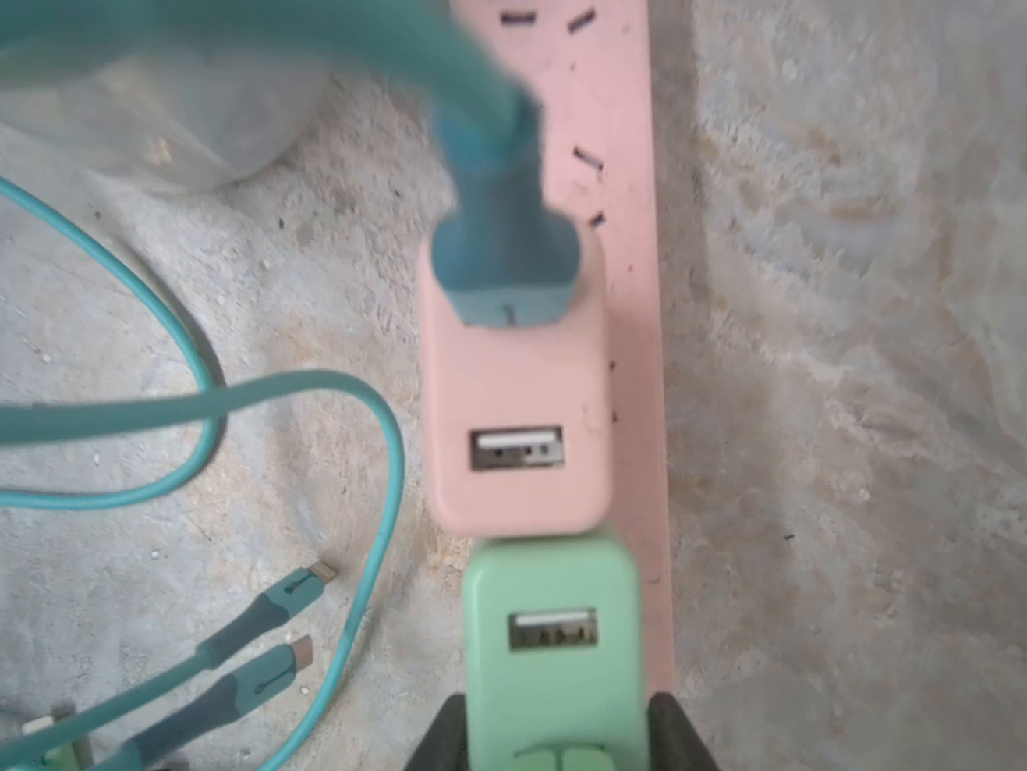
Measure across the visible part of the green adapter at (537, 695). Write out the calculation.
Actual span ≈ 2.5 cm
Endpoints: (466, 699), (644, 691)
Apparent span = √((644 - 466)² + (699 - 691)²) = 178 px
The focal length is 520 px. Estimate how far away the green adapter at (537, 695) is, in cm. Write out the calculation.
Depth = focal length · actual span / apparent span = 520 · 2.5 / 178 = 7.3 cm
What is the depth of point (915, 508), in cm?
15.6
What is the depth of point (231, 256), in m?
0.144
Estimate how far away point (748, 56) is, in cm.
15.3
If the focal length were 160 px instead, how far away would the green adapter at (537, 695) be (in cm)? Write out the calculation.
Depth = focal length · actual span / apparent span = 160 · 2.5 / 178 = 2.2 cm
